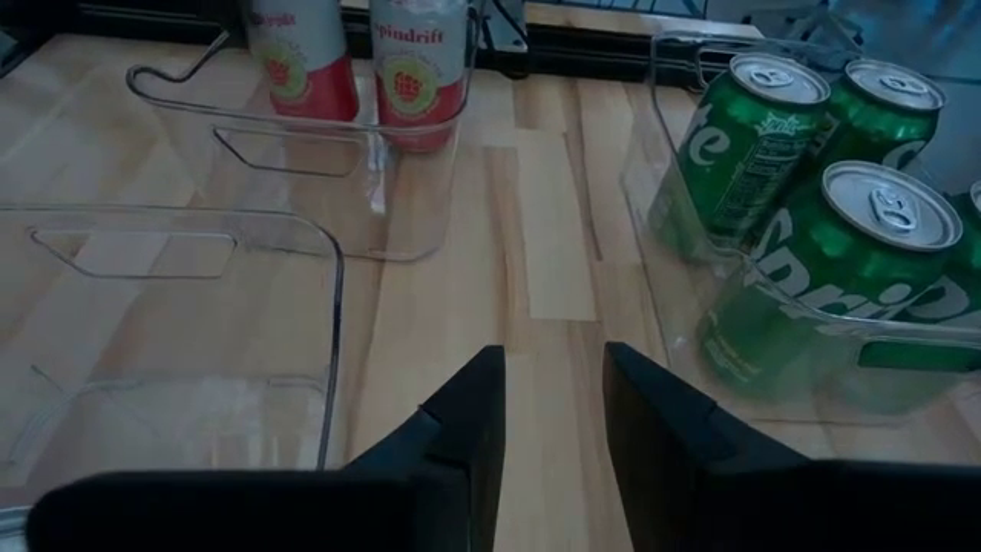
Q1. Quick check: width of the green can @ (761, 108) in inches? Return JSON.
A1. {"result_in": 2.5}

